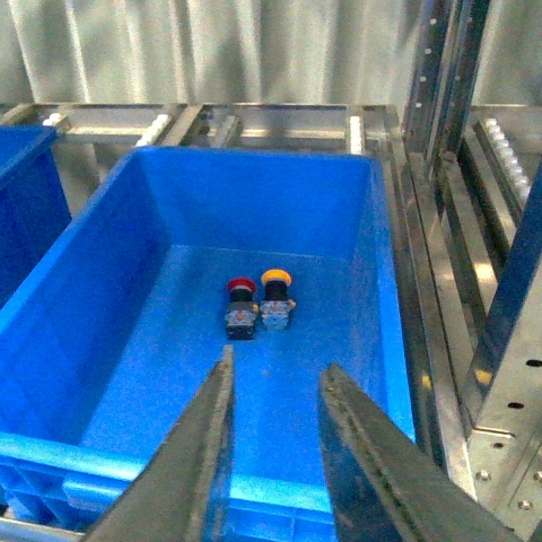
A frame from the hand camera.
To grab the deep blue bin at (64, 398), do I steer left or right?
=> Left
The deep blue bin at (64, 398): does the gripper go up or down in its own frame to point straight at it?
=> Down
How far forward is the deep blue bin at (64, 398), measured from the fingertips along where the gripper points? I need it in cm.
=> Around 25.9 cm
